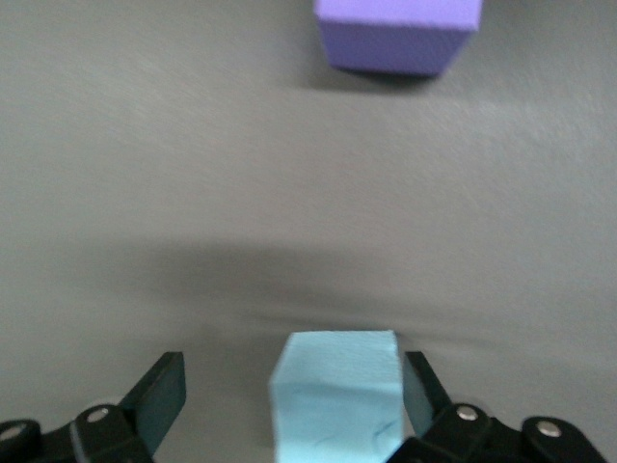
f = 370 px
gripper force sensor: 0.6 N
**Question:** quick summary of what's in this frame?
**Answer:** A light blue block near the black gripper fingers at the bottom and a purple block at the top edge, both on a plain grey surface.

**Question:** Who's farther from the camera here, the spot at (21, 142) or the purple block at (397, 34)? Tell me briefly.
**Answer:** The spot at (21, 142) is further away.

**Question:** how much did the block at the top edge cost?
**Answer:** Can't tell its price from a photo.

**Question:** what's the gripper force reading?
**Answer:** 0.6 N

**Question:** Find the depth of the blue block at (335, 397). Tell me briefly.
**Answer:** I'd estimate 163 millimeters.

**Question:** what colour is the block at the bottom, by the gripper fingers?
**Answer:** light blue

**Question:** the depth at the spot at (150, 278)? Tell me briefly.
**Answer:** It's roughly 228 millimeters from the lens.

